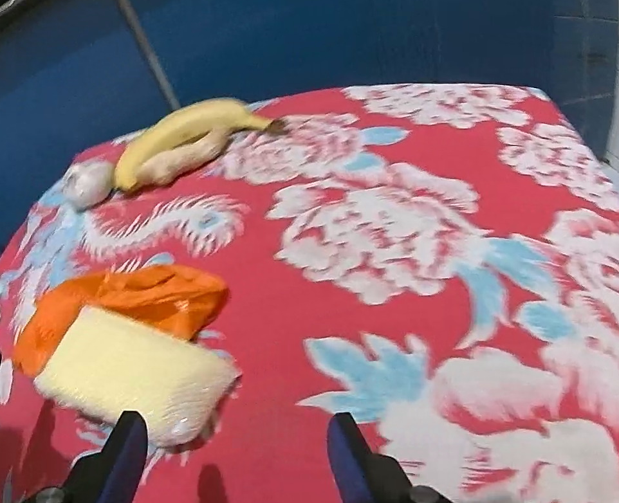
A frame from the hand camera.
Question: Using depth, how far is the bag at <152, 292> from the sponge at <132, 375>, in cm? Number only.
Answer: 5.2

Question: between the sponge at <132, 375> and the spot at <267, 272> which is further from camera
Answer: spot at <267, 272>

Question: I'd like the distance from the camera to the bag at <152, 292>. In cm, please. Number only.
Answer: 19.1

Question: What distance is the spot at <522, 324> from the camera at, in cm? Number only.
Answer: 16.8

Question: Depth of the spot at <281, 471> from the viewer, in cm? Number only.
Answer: 14.1

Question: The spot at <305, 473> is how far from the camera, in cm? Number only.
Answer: 13.9

